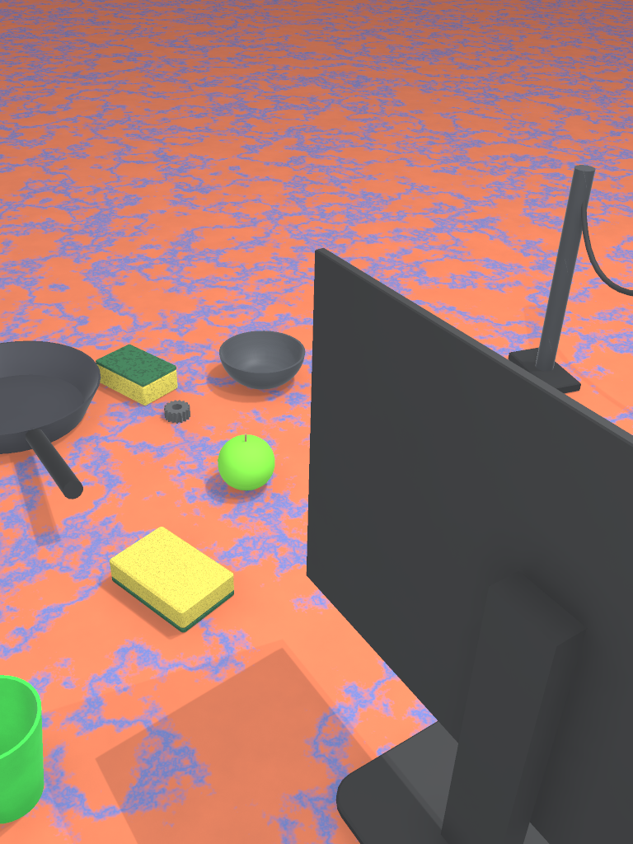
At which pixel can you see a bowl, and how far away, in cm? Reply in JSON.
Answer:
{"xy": [262, 358], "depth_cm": 127.2}

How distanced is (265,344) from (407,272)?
16.49 inches

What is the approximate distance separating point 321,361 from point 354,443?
0.069m

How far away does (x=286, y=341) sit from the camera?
1262mm

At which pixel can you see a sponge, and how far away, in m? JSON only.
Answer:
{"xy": [172, 579], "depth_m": 0.860}

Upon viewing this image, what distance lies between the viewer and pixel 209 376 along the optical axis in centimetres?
124.8

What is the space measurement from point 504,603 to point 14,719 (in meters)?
0.426

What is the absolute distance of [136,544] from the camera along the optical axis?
0.901m

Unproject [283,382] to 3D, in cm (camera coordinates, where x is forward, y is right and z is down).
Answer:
(119.9, -4.6, -5.6)

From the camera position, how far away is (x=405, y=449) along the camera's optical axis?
595mm

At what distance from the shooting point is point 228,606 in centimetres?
87.3

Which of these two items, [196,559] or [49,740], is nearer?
[49,740]

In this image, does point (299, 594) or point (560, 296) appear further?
point (560, 296)

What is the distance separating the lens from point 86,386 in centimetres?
118.3

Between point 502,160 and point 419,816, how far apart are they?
1819 mm

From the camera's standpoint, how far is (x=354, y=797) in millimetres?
690

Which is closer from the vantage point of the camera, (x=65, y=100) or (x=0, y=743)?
(x=0, y=743)

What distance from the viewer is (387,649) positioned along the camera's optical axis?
0.707m

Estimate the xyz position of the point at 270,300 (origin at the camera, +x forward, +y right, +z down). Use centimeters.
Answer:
(146.1, -7.9, -20.9)
